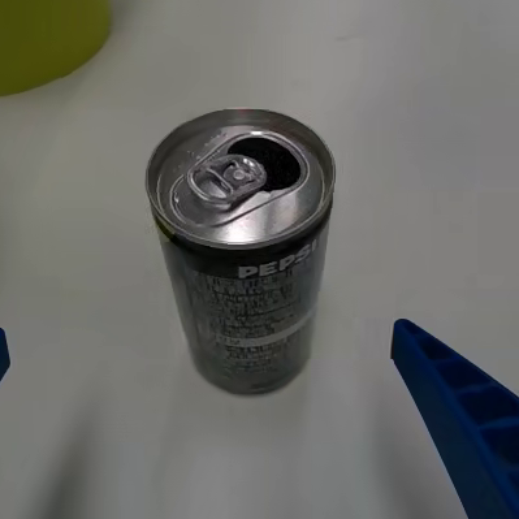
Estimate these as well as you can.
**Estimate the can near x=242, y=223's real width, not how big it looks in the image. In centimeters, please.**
about 4.8 centimeters

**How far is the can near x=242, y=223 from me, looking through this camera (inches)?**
about 5.2 inches

